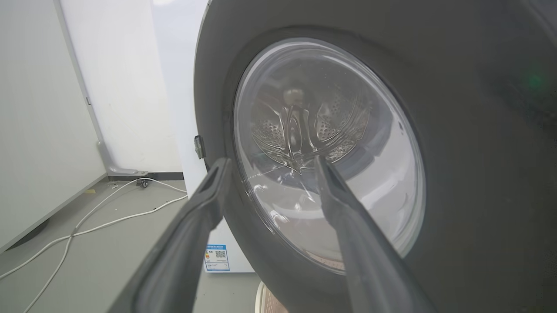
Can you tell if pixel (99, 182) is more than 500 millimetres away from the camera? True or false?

True.

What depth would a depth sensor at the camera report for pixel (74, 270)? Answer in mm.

686 millimetres.

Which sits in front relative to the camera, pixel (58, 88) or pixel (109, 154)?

Pixel (58, 88).

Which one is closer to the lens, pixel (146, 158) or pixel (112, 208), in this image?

Pixel (112, 208).

